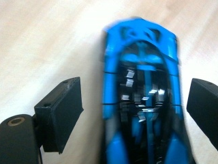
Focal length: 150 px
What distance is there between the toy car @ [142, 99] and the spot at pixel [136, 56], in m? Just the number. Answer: 0.043
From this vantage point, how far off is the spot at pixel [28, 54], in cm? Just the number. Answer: 14.9
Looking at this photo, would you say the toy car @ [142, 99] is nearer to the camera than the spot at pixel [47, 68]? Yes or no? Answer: Yes.
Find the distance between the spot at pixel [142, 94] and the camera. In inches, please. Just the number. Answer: 3.7
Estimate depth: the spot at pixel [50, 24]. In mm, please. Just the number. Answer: 160
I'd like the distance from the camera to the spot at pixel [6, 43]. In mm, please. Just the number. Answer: 152
